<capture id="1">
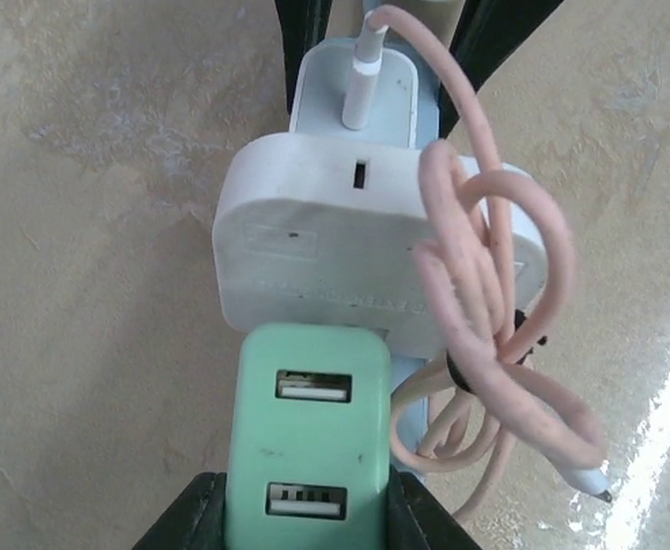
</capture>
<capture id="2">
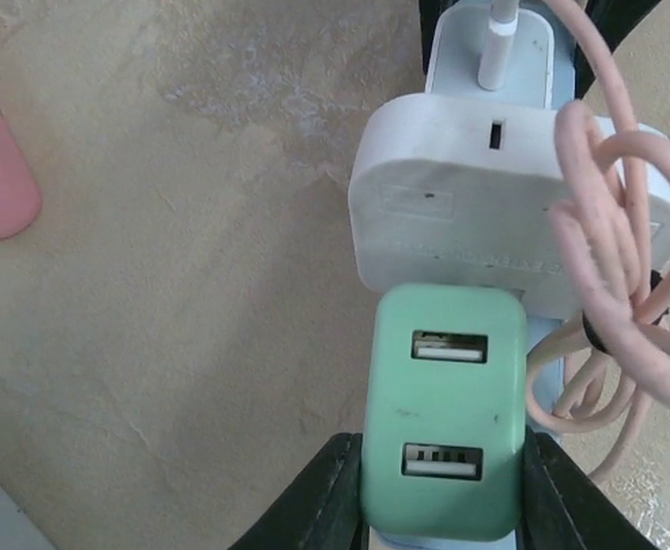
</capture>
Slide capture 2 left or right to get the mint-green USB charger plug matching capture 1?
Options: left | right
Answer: left
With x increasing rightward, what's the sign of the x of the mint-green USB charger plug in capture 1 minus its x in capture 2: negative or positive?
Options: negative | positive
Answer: negative
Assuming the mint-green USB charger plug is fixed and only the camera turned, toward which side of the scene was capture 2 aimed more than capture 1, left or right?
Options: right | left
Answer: left
